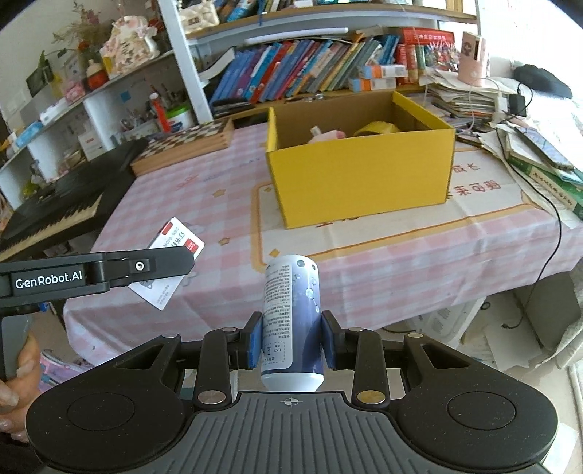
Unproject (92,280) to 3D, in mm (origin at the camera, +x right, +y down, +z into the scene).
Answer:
(-80, 11, 87)

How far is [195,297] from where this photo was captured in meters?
0.326

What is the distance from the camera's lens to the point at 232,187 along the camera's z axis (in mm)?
483

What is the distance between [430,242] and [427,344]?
0.868 ft

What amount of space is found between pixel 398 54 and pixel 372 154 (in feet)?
2.232

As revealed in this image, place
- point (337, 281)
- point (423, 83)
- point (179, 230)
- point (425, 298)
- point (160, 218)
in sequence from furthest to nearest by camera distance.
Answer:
point (423, 83)
point (160, 218)
point (425, 298)
point (337, 281)
point (179, 230)

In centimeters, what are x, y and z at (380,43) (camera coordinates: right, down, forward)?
(28.1, -67.2, 65.3)

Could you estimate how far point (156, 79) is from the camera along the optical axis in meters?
0.805

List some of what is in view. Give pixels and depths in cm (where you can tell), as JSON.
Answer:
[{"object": "keyboard", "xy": [55, 208]}, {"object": "chessboard", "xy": [186, 142], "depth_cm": 61.6}]

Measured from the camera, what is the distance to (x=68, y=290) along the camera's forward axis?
75mm

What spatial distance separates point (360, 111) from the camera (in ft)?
1.451

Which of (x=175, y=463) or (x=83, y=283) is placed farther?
(x=83, y=283)

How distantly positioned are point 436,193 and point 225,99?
2.258ft

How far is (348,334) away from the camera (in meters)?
0.099

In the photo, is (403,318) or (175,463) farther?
(403,318)

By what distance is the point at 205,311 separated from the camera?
1.138 ft

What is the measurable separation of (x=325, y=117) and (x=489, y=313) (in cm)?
100.1

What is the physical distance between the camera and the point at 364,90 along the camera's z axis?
705 mm
